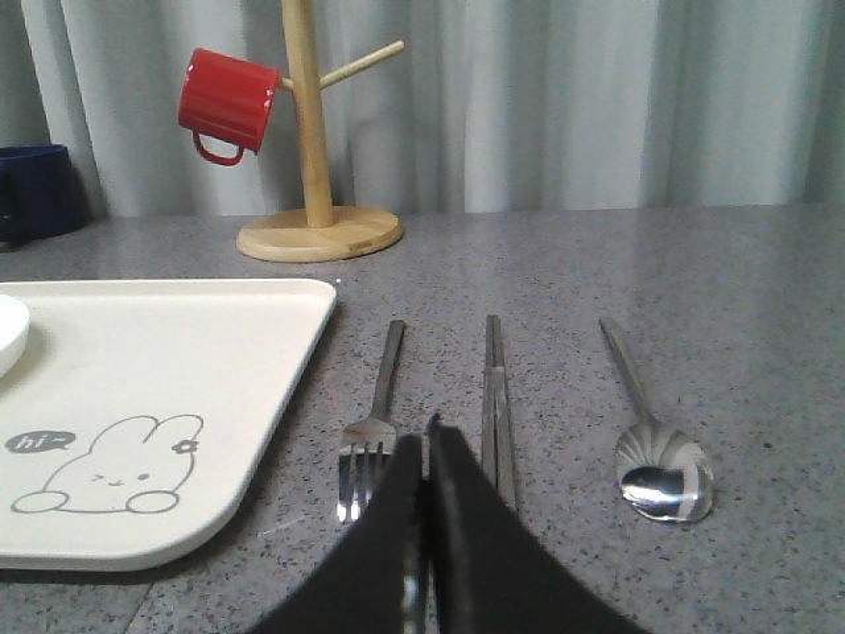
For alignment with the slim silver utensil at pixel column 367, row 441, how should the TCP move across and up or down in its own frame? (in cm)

Left by 2.5 cm and down by 8.0 cm.

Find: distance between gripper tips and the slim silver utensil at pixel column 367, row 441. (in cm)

16.1 cm.

